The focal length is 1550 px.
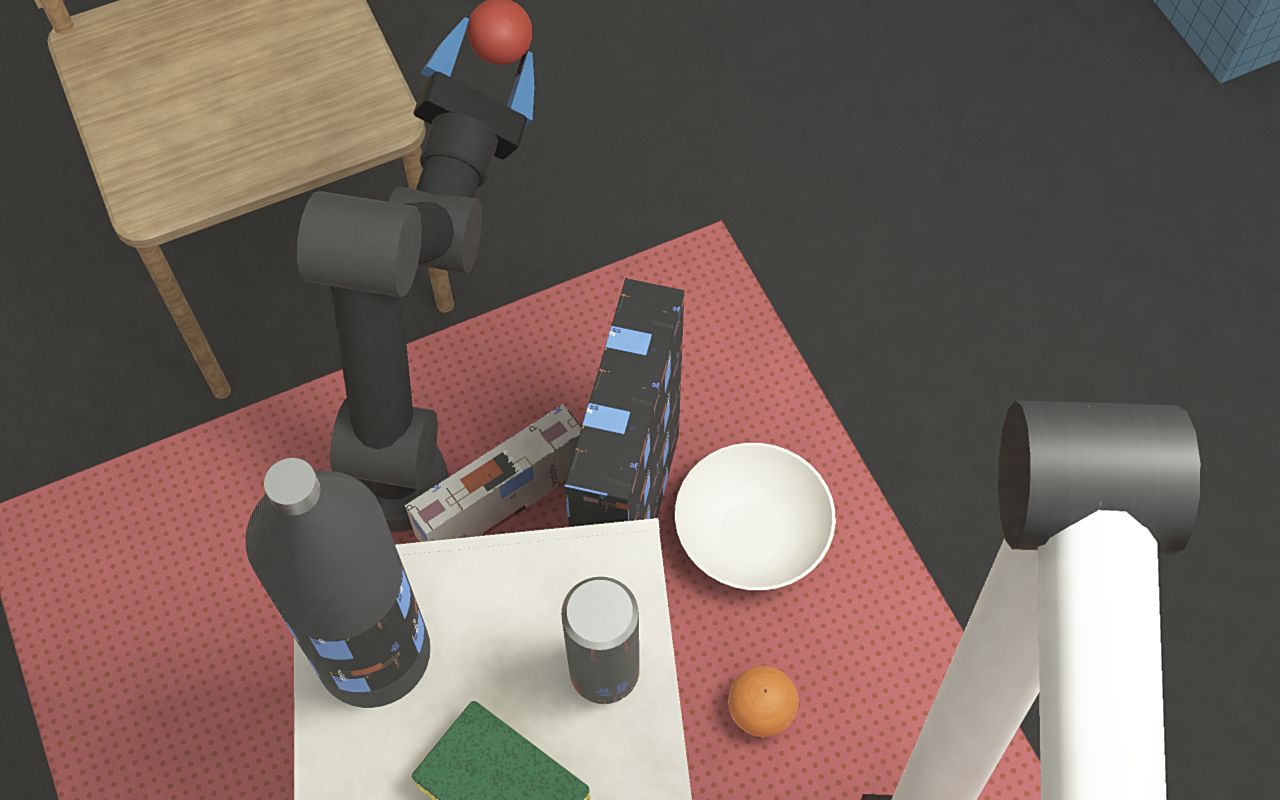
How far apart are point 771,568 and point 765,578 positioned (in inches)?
0.73

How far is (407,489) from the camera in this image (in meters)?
1.520

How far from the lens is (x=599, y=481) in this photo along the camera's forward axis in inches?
49.76

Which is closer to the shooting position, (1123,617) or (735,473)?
(1123,617)

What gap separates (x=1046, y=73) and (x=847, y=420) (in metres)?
0.795

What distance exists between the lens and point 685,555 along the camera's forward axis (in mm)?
1538

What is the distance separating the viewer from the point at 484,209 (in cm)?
262.5

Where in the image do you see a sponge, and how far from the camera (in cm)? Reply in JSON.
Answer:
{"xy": [492, 764], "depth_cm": 111.8}

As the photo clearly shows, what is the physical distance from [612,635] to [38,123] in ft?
6.759

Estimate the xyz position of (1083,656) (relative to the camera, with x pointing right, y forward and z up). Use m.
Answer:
(0.209, 0.733, -0.121)

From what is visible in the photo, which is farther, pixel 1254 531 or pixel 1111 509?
pixel 1254 531

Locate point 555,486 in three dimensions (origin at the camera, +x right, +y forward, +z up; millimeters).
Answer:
(-85, 1567, -87)

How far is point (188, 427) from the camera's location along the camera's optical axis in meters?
2.436

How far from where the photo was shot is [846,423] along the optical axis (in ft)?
7.983

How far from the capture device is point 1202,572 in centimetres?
231.4

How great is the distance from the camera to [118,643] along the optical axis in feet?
4.916

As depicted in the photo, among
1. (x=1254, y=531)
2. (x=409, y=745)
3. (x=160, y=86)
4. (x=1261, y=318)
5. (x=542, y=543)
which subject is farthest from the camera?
(x=1261, y=318)

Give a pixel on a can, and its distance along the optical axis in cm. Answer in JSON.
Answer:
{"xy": [602, 639], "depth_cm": 105.0}

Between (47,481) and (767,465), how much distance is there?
1339 mm
